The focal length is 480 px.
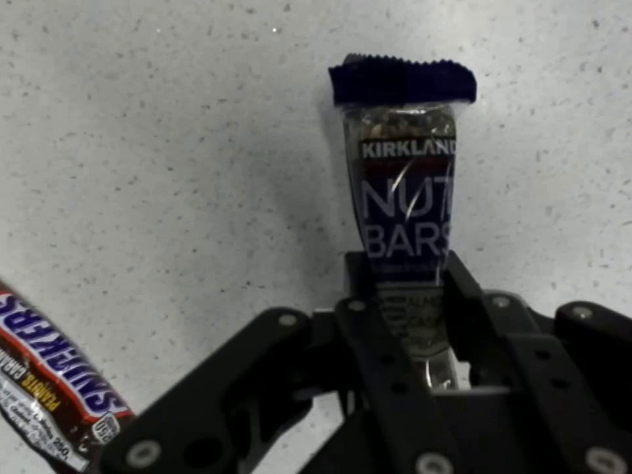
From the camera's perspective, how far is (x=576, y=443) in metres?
0.074

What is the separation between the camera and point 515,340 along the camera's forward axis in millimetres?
103

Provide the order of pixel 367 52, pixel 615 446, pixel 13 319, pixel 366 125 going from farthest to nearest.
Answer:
pixel 13 319 → pixel 367 52 → pixel 366 125 → pixel 615 446

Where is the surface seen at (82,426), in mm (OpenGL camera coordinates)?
(-102, -83, -212)

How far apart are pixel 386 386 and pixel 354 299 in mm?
39

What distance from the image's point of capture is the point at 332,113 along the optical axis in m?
0.195

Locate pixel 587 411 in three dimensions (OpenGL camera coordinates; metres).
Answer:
(0.045, -0.029, -0.081)

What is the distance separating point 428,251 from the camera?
0.144m

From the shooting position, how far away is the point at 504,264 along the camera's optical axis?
0.202 metres

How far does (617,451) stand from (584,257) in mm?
145

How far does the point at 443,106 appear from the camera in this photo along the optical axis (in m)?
0.137

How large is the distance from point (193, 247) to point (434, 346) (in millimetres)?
114

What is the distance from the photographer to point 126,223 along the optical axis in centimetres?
21.3

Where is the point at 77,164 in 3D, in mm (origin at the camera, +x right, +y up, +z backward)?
(-104, 32, -210)

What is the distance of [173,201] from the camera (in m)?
0.209

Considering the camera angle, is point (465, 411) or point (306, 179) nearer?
point (465, 411)

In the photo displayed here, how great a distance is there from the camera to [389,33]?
186mm

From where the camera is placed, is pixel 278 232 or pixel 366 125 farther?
pixel 278 232

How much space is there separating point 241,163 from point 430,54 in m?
0.087

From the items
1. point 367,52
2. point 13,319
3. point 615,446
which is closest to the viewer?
point 615,446

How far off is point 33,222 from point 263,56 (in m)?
0.128

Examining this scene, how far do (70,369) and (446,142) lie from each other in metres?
0.191

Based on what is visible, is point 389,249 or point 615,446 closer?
point 615,446
